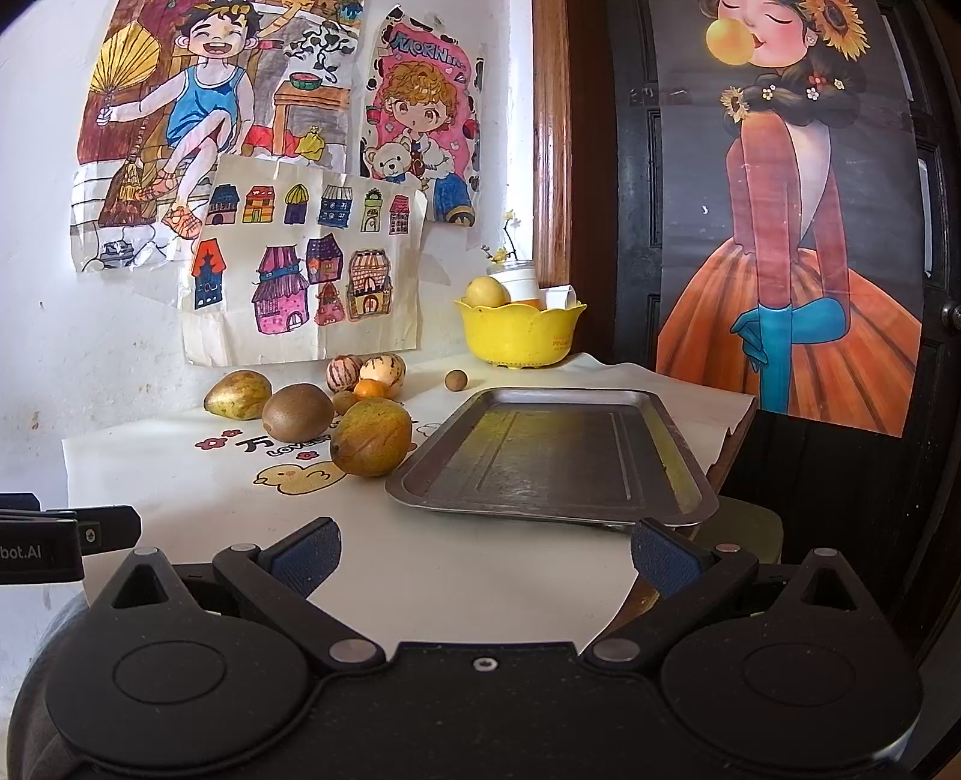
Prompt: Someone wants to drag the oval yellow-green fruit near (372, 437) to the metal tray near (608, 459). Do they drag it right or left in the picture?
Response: Right

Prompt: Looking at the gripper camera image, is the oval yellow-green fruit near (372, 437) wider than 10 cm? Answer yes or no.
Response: No

